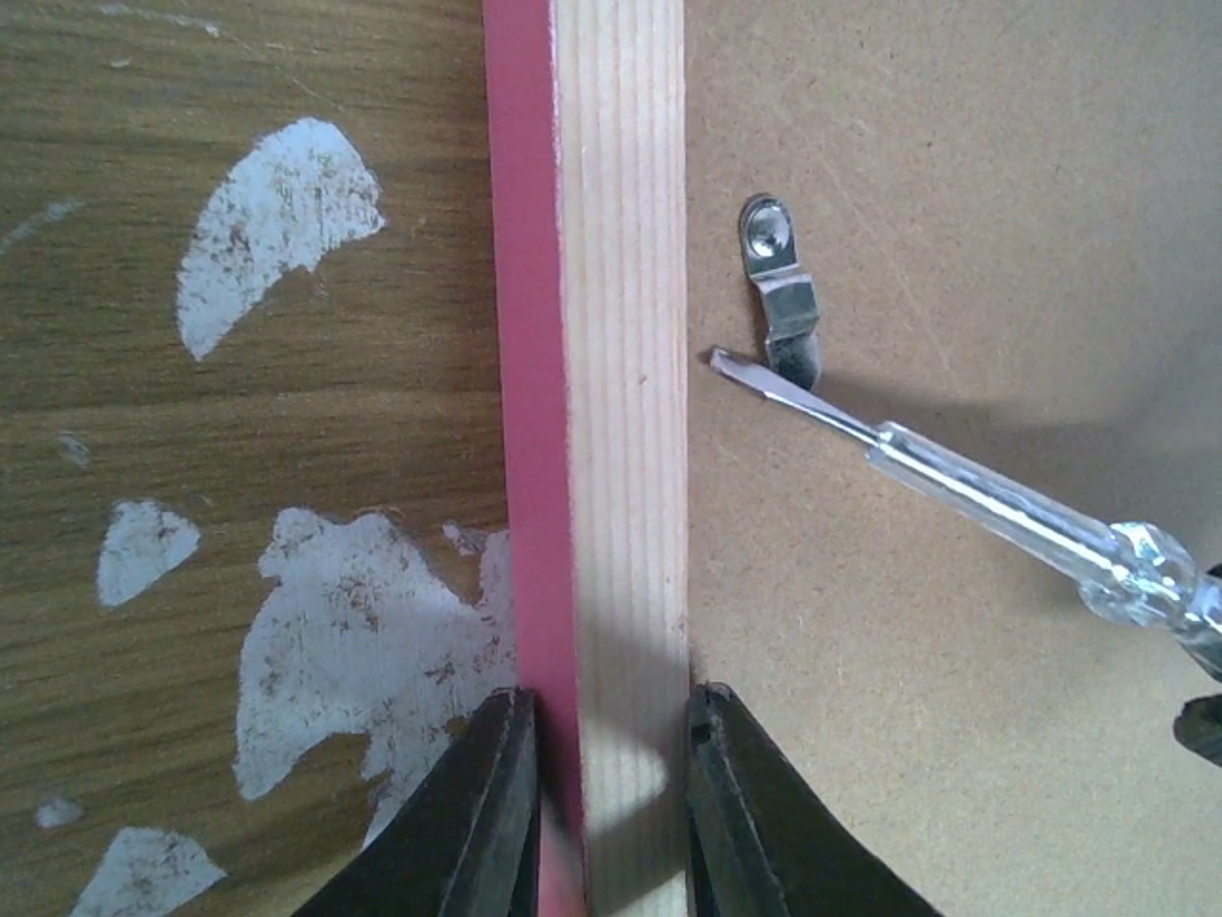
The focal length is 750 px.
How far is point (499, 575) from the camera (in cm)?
9.4
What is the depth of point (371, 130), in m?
0.079
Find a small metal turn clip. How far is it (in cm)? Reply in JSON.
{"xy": [766, 228], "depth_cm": 9.6}
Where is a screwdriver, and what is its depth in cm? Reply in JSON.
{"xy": [1135, 574], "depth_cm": 9.3}
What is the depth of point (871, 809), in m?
0.124
